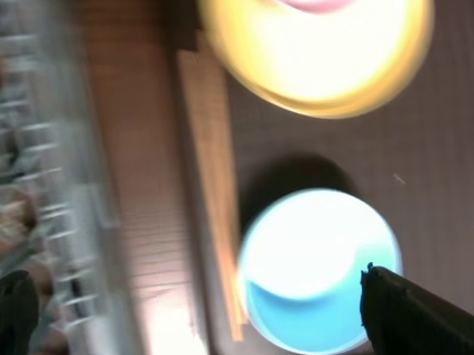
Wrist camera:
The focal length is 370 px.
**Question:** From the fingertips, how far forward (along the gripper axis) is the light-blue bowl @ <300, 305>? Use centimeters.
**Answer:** The approach depth from the fingertips to the light-blue bowl is about 14.7 cm.

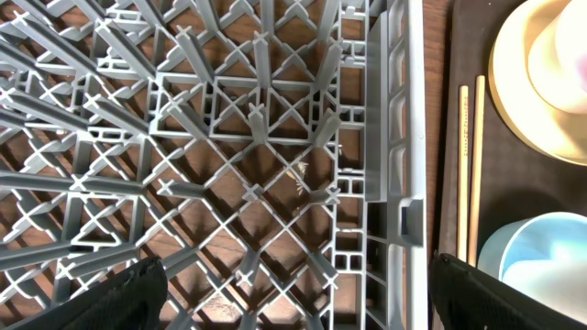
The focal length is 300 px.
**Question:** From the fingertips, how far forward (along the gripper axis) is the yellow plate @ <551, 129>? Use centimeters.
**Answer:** The approach depth from the fingertips to the yellow plate is about 22.0 cm.

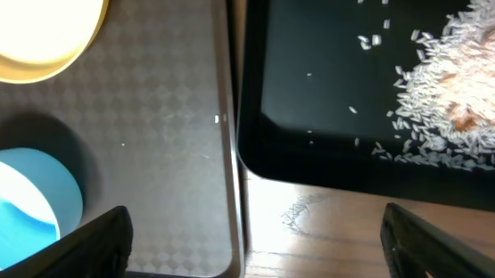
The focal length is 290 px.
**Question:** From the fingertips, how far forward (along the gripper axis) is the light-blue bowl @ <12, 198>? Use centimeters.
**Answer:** The approach depth from the fingertips to the light-blue bowl is about 16.4 cm.

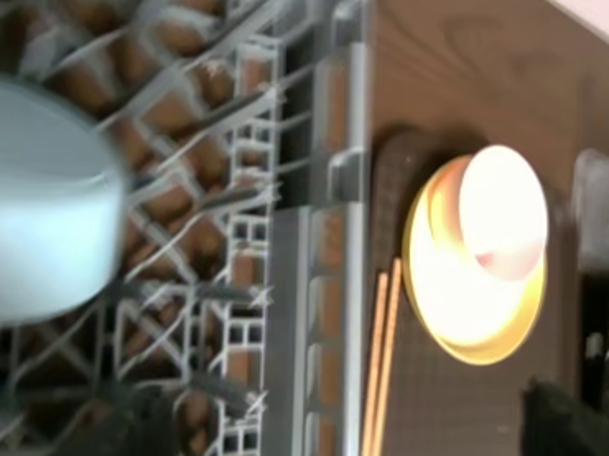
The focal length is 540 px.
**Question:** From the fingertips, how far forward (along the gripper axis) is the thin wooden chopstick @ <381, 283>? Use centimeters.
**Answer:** The approach depth from the fingertips to the thin wooden chopstick @ <381, 283> is about 29.5 cm.

